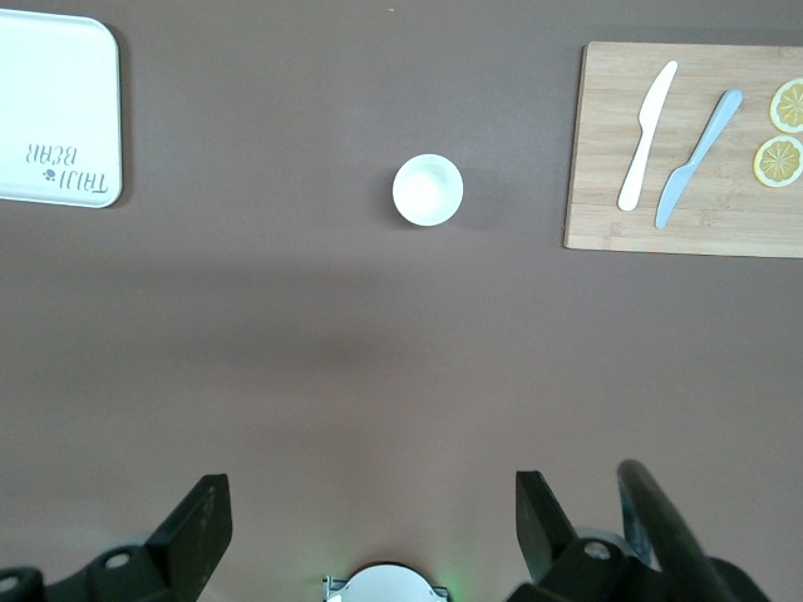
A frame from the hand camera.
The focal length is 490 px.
> What's the left-right, up-down, front-back correction to get the jaws on the white cup?
4.2 centimeters right, 14.7 centimeters up and 39.8 centimeters forward, relative to the hand.
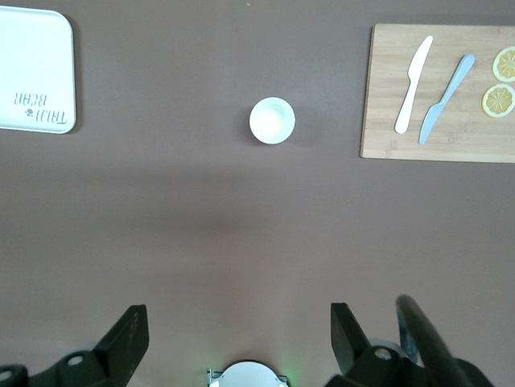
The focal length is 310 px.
> What's the left-right, up-down, front-back correction to get the jaws on the white cup?
3.7 centimeters right, 15.0 centimeters up and 39.7 centimeters forward, relative to the hand.
